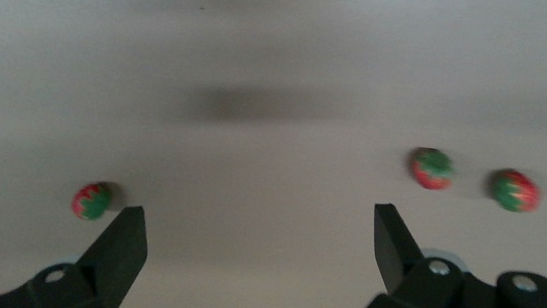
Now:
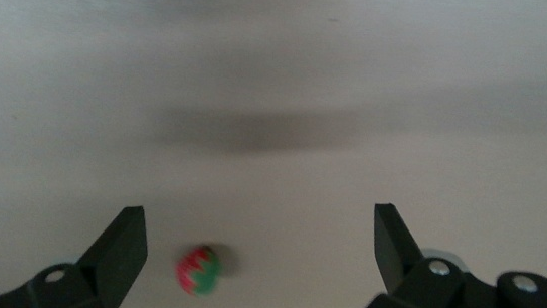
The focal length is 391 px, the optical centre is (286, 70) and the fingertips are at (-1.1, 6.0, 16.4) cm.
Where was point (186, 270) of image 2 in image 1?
[78, 198]
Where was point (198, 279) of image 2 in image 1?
[86, 205]
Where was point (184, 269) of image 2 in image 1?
[77, 197]
